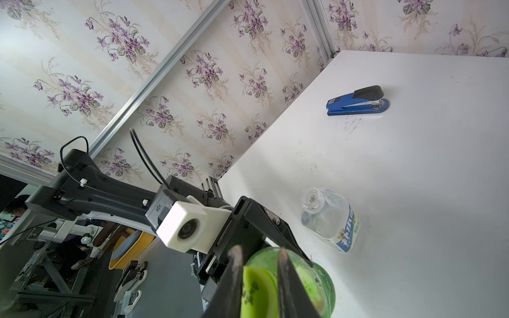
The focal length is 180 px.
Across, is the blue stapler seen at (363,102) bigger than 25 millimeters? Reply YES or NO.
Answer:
YES
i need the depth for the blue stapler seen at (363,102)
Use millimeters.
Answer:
466 millimeters
